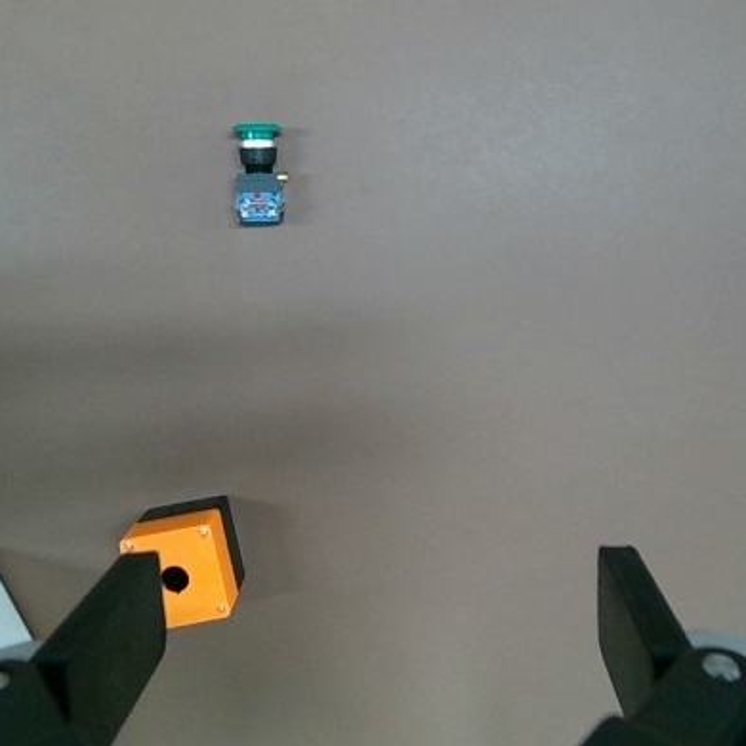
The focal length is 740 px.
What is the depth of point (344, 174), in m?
0.612
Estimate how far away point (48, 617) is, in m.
0.639
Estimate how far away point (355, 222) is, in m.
0.616
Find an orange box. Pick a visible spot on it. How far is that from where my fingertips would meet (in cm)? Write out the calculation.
Where the fingertips would meet: at (381, 561), depth ≈ 16.4 cm
Orange box: at (193, 542), depth ≈ 57.5 cm
Ahead = object depth - fingertip depth = 57.5 - 16.4 = 41.1 cm
Right of the fingertips ≈ -17.4 cm
Down from the fingertips ≈ 13.5 cm
Straight-line distance = √(ahead² + right² + down²) = √(41.1² + (-17.4)² + 13.5²) = 46.6 cm
